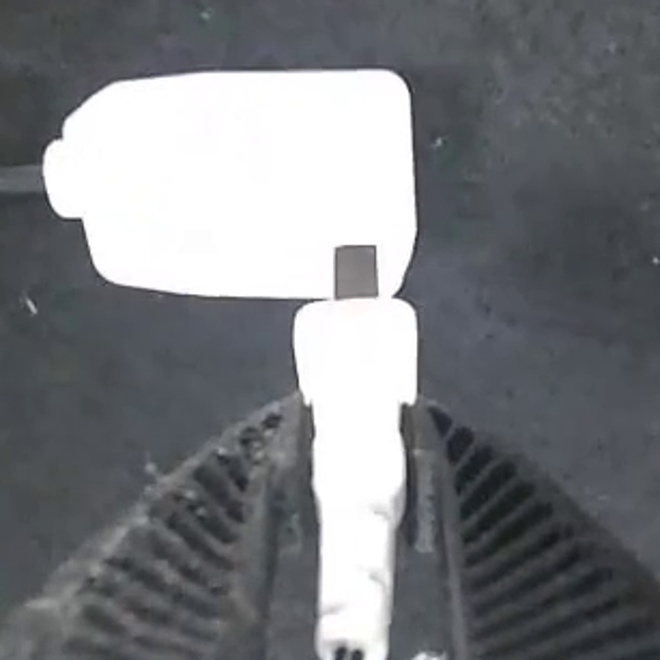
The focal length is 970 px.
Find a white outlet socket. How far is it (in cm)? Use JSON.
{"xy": [244, 183], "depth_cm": 13.9}
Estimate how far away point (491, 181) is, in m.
0.16
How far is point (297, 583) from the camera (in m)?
0.20
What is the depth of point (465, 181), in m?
0.16
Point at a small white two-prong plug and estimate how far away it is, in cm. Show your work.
Location: (357, 443)
Endpoints: (354, 302), (354, 650)
Apparent span = 650 - 302 = 348 px
Physical span: about 4.2 cm
Depth = focal length * physical span / apparent span = 970 * 4.2 / 348 = 11.7 cm
